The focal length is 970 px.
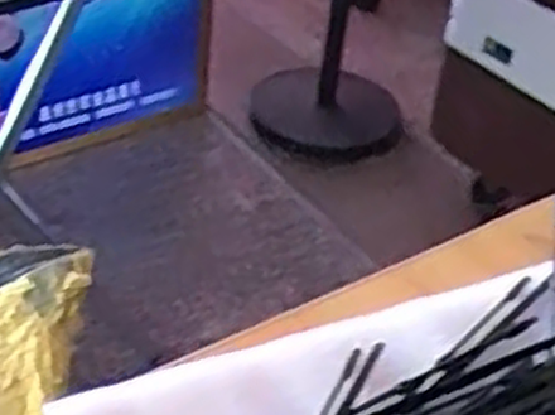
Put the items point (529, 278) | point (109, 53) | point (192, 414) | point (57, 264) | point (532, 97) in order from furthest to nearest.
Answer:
point (109, 53) → point (532, 97) → point (57, 264) → point (529, 278) → point (192, 414)

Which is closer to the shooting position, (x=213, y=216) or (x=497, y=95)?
(x=497, y=95)

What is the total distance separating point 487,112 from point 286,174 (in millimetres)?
470

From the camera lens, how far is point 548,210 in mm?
634

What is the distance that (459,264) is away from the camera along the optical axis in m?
0.60

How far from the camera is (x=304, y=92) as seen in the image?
191.9 centimetres

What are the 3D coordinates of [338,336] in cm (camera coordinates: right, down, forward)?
(3.0, 6.5, 50.3)

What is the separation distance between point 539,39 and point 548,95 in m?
0.08

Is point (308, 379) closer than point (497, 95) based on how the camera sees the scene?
Yes

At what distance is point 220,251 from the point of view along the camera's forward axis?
5.509 ft

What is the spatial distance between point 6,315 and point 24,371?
0.123ft

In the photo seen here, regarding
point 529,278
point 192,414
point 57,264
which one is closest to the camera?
point 192,414

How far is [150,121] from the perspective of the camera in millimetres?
1914

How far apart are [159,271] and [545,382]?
1.23m

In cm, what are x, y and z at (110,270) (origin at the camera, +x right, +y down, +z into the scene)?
(-28.2, 10.7, 162.6)

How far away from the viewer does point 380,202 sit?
1.95m

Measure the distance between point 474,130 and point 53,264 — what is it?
1.09m

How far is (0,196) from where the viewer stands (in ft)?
4.99

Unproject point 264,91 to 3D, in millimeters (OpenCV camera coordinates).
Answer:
(-27, -235, 1962)

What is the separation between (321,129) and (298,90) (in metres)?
0.09

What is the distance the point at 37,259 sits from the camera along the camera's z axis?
637 millimetres

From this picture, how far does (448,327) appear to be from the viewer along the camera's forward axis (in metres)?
0.52

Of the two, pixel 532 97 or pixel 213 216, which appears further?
pixel 213 216
